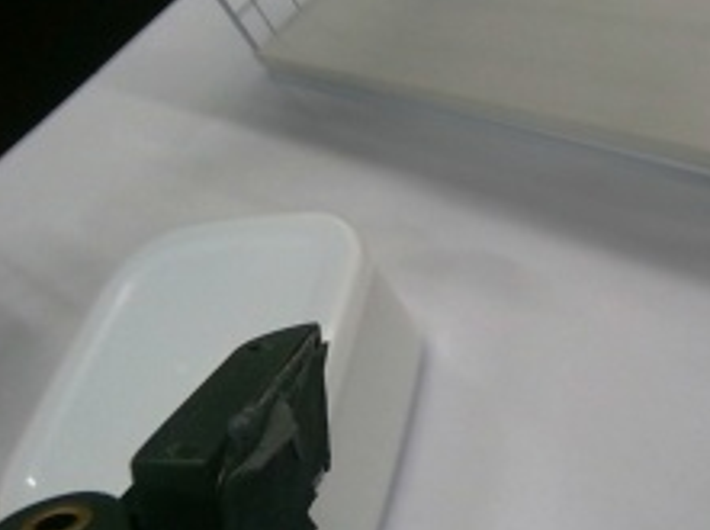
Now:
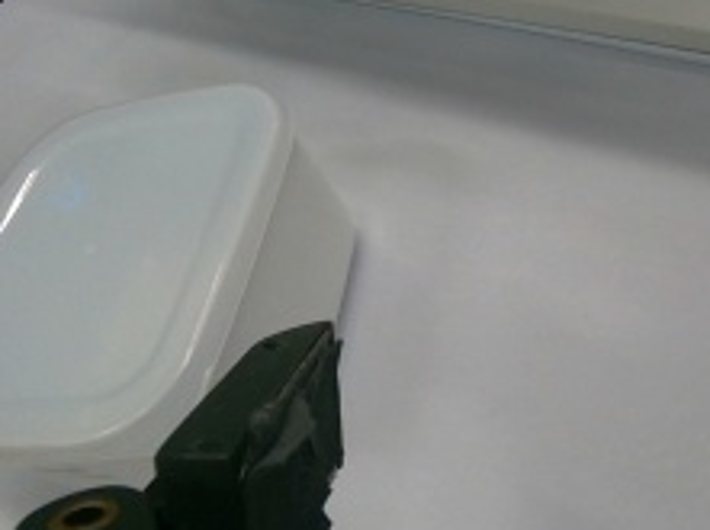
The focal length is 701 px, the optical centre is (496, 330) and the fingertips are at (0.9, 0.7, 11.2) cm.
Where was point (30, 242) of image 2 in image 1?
[125, 352]
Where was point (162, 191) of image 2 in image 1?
[249, 315]
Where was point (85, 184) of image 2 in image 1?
[176, 297]
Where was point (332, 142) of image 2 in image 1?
[403, 252]
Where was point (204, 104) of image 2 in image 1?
[290, 230]
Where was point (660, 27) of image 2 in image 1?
out of view
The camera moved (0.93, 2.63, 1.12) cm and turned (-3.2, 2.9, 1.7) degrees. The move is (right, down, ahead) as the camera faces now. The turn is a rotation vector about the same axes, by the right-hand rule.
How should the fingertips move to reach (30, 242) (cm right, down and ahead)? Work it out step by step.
Match in image 1: (125, 352)
Lens distortion: small
With the camera's turn undone = (125, 352) rotated by (3.2, -2.9, -1.7) degrees = (79, 325)
Shift in y = 325 − 242 = 83 px
Pixels from centre = 325 − 330 = -5 px
Depth = (focal length × move down − pixels from centre × move ahead) / shift = (701 × 2.63 − (-5) × 1.12) / 83 = (1843.63 − (-5.6)) / 83 = 1849.23 / 83 = 22.3 cm
Right of the camera ≈ -15.0 cm
Down from the camera ≈ -2.8 cm
From the fingertips = (right, down, depth) − fingertips = (-15.0, -2.8, 22.3) − (0.9, 0.7, 11.2) = (-15.9, -3.5, 11.1) cm
Would closing now pinch that exact spot? no
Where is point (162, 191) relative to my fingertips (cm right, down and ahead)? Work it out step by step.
Match in image 1: (249, 315)
Lens distortion: small
With the camera's turn undone = (249, 315) rotated by (3.2, -2.9, -1.7) degrees = (207, 283)
Shift in y = 283 − 191 = 92 px
Pixels from centre = 283 − 330 = -47 px
Depth = (focal length × move down − pixels from centre × move ahead) / shift = (701 × 2.63 − (-47) × 1.12) / 92 = (1843.63 − (-52.64)) / 92 = 1896.27 / 92 = 20.6 cm
Right of the camera = (x − centre x) × depth / focal length = (162 − 496) × 20.6 / 701 = -9.8 cm
Down from the camera = (y − centre y) × depth / focal length = (191 − 330) × 20.6 / 701 = -4.1 cm
From the fingertips = (right, down, depth) − fingertips = (-9.8, -4.1, 20.6) − (0.9, 0.7, 11.2) = (-10.7, -4.8, 9.4) cm
Would closing now pinch that exact spot? no
